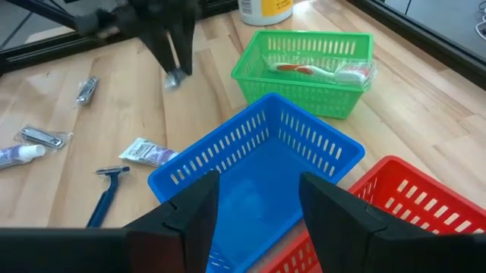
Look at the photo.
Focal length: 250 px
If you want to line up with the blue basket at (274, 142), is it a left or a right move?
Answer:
Right
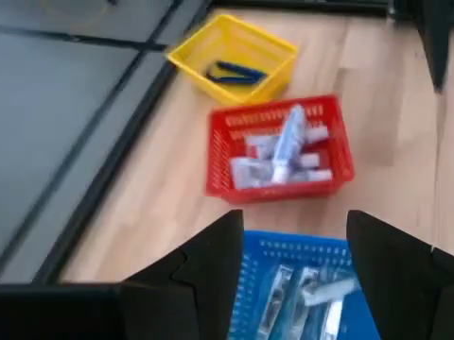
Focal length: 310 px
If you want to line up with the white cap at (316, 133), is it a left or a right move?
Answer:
Right
